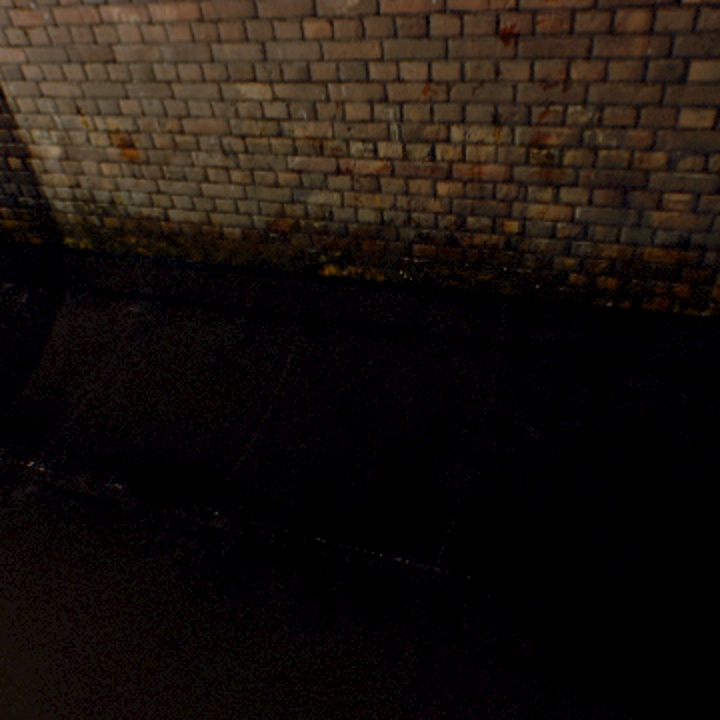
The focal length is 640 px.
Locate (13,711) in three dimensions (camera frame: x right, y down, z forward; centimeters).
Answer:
(-149, 152, 271)

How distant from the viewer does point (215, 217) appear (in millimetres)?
4085

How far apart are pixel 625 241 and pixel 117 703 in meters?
3.16

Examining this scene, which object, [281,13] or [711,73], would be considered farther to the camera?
[281,13]

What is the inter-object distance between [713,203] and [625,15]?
905 mm

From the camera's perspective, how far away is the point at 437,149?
3278 millimetres

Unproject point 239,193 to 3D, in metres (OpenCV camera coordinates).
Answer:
(-0.71, -0.97, 3.91)

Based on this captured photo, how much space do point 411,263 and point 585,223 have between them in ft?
3.24

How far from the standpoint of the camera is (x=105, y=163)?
417 centimetres

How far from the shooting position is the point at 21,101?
4129 millimetres

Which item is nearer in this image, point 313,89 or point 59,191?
point 313,89

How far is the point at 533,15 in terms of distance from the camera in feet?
9.10

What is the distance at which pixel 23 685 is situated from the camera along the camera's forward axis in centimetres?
280

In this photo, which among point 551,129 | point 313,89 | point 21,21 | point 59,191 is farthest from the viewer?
point 59,191

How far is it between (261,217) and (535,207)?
1631 mm

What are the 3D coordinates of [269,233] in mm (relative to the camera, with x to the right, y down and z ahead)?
(-544, -756, 3998)

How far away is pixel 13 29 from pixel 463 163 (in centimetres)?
267

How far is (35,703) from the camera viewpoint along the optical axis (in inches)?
107

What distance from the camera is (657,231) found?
3086 mm

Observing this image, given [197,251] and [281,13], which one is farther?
[197,251]

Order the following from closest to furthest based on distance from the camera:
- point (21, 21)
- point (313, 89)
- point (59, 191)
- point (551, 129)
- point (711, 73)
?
point (711, 73) < point (551, 129) < point (313, 89) < point (21, 21) < point (59, 191)

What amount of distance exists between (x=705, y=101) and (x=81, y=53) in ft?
10.6

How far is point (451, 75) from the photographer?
9.99 feet
